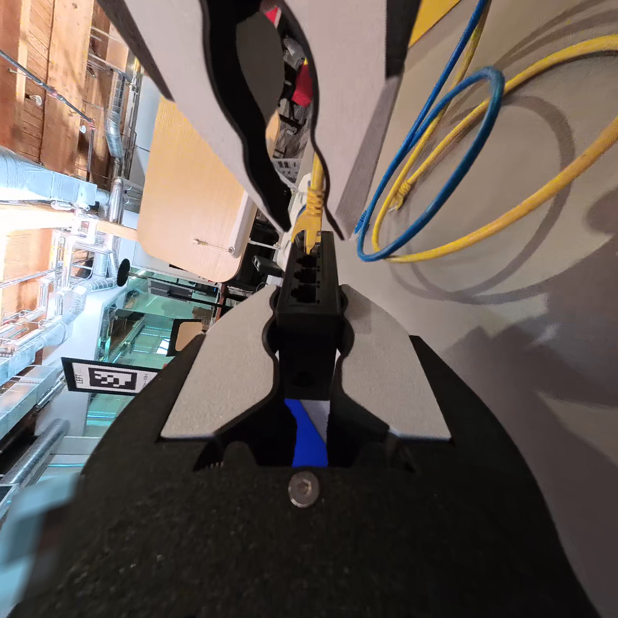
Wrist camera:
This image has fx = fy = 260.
Depth of the black switch at column 307, row 321 from the viewer? 9.6 cm
Depth of the point at column 535, row 83 from the viewer? 16.7 cm
Depth of the grey bench at column 501, row 334 from the viewer? 15.2 cm
Depth of the point at column 591, row 236 from the viewer? 12.6 cm
Depth of the point at column 263, row 227 from the viewer? 190.5 cm
Depth of the point at column 321, row 64 from the viewer? 6.6 cm
